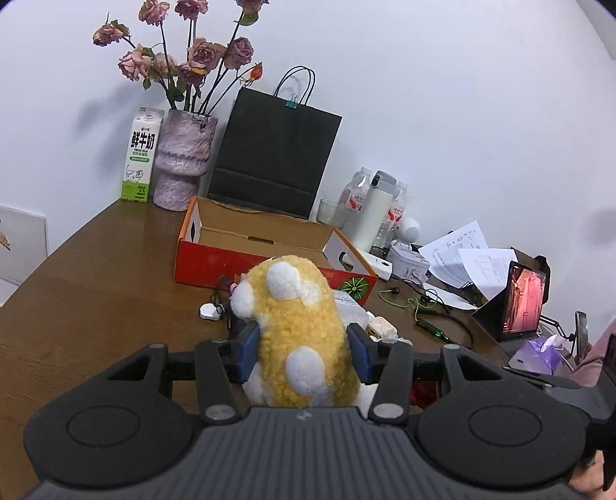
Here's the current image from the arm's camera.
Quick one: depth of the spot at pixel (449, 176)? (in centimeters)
Close to 84.2 centimeters.
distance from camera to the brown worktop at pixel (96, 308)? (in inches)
Its depth is about 11.3 inches.
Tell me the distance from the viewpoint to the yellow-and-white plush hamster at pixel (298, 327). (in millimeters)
Depth: 134 millimeters.
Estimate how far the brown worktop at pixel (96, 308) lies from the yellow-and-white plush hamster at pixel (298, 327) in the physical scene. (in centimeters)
Best guess: 30.1 centimeters.
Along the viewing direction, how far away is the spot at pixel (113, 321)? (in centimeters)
It's about 28.3 centimeters away.
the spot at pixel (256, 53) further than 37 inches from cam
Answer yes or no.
No
